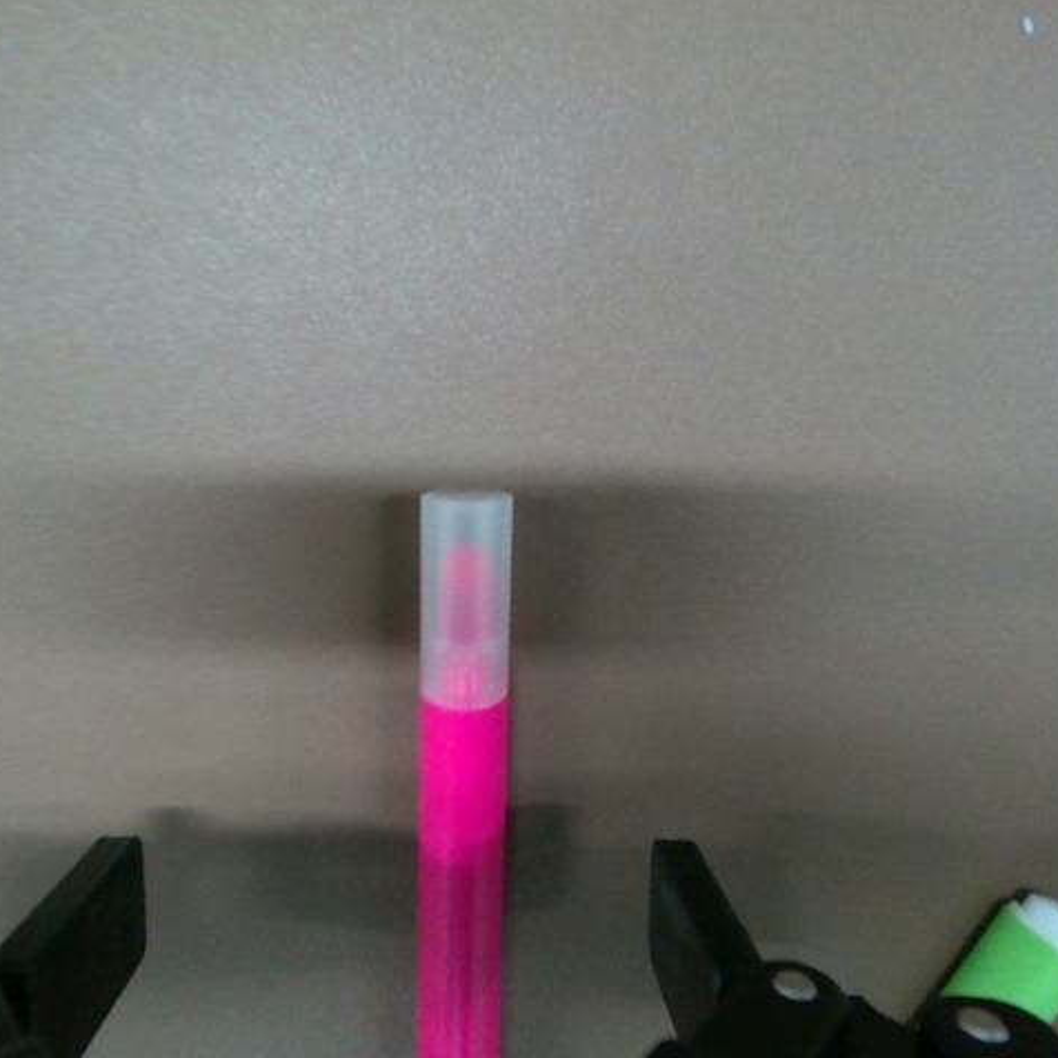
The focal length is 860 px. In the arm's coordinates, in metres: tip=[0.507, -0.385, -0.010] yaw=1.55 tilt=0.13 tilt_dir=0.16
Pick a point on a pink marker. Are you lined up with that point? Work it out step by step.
Pink marker: at (465, 750)
Spot straight below the gripper: (399, 860)
Offset right in the image ≈ 0.012 m
Offset up in the image ≈ 0.028 m
Image right, in the arm's axes = (cos(yaw), sin(yaw)) = (cos(1.55), sin(1.55)) = (0.021, 1.000)
Image up, in the arm's axes = (-sin(yaw), cos(yaw)) = (-1.000, 0.021)
Move = offset right · image right + offset up · image up = 0.012 · (0.021, 1.000) + 0.028 · (-1.000, 0.021) = (-0.028, 0.013) m
Goal = tip + move = (0.507, -0.385) + (-0.028, 0.013) = (0.479, -0.372) m
Length of the move = √((-0.028)² + 0.013²) = 0.031 m
Lined up (within 0.02 m)? 0.031 ≥ 0.02, so no
